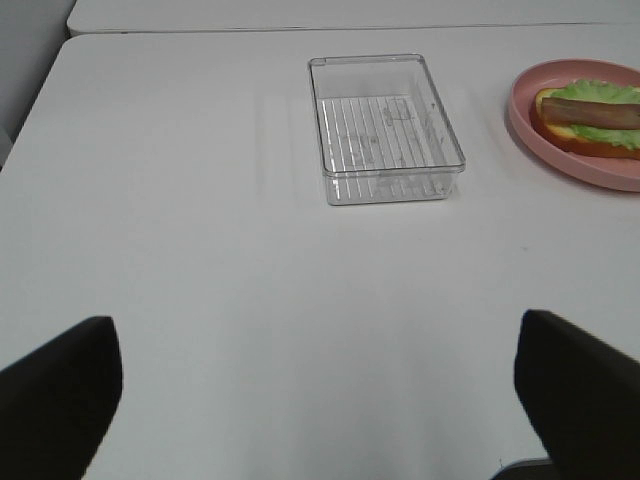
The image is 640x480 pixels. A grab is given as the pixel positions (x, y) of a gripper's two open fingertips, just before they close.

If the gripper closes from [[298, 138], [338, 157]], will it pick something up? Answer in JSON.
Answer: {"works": false, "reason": "off_balance"}

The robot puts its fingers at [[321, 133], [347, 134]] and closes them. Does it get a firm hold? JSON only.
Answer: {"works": false, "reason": "too_narrow"}

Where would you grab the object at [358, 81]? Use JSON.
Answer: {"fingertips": [[409, 115], [452, 115]]}

